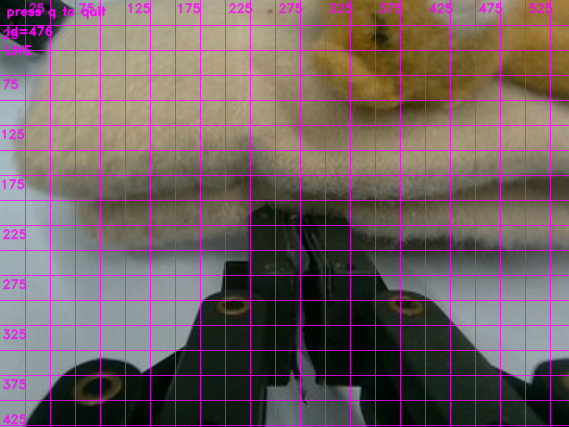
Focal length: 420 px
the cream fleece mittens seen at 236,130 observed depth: 7.6 cm.
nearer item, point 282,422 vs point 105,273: Point 282,422.
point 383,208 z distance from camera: 8.8 cm.
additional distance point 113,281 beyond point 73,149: 3.9 cm.
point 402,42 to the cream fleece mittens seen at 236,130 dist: 3.1 cm.
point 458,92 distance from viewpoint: 7.2 cm.
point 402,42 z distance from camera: 6.7 cm.
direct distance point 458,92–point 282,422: 7.2 cm.
